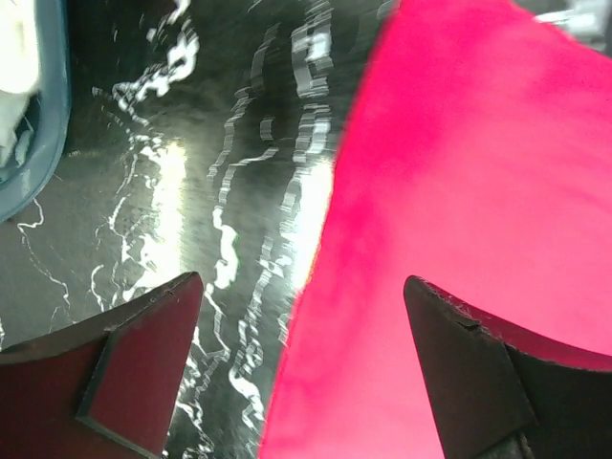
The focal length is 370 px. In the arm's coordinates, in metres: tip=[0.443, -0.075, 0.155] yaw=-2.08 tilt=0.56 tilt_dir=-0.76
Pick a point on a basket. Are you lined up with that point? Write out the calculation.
Basket: at (47, 124)
Going straight down, the gripper lands at: (275, 199)
Gap right in the image ≈ -0.115 m
Gap up in the image ≈ 0.058 m
Image right, in the arm's axes = (cos(yaw), sin(yaw)) = (cos(-2.08), sin(-2.08)) = (-0.487, -0.873)
Image up, in the arm's axes = (-sin(yaw), cos(yaw)) = (0.873, -0.487)
Move = gap right · image right + gap up · image up = -0.115 · (-0.487, -0.873) + 0.058 · (0.873, -0.487) = (0.107, 0.072) m
Target = tip + move = (0.443, -0.075) + (0.107, 0.072) = (0.550, -0.003) m
Length of the move = √(0.107² + 0.072²) = 0.129 m
Lined up (within 0.02 m)? 0.129 ≥ 0.02, so no
